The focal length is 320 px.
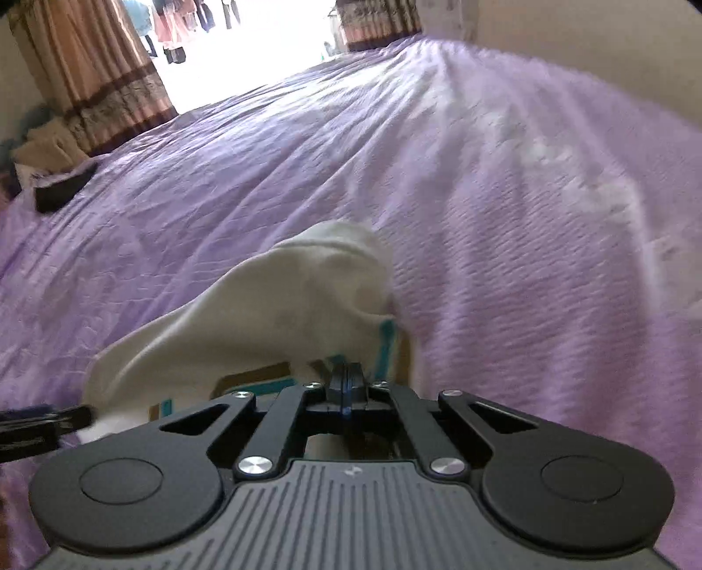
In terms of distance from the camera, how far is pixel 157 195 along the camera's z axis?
0.457 m

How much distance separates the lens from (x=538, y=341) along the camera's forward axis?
14.0 centimetres

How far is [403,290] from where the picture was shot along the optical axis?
0.184m

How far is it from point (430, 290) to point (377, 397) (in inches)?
3.72

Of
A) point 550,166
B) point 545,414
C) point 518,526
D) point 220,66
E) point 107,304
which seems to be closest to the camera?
point 518,526

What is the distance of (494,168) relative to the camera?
251 mm

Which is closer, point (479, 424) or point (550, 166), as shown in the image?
point (479, 424)

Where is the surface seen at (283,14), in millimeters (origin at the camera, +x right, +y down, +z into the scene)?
(-497, -2023, 1698)

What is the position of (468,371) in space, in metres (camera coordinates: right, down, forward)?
(0.054, 0.036, 0.142)

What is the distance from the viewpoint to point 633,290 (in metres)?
0.133

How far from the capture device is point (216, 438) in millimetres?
62

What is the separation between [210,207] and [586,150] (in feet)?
1.391

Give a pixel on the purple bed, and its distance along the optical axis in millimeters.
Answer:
[526,219], 198 millimeters

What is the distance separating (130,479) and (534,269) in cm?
19.8

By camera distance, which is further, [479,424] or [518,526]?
[479,424]

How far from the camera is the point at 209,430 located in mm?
65

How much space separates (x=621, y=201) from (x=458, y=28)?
67.72 inches

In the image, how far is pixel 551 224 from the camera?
0.610 ft
